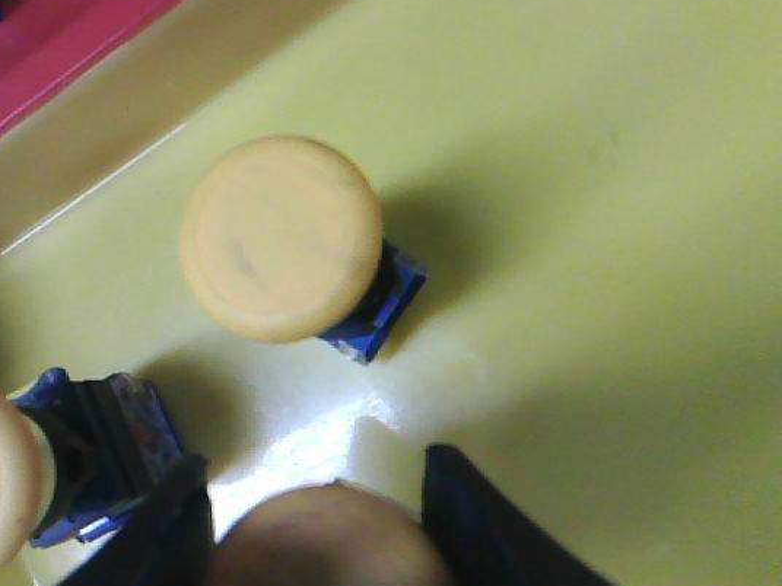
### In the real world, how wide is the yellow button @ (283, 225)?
3.7 cm

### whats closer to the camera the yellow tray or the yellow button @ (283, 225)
the yellow button

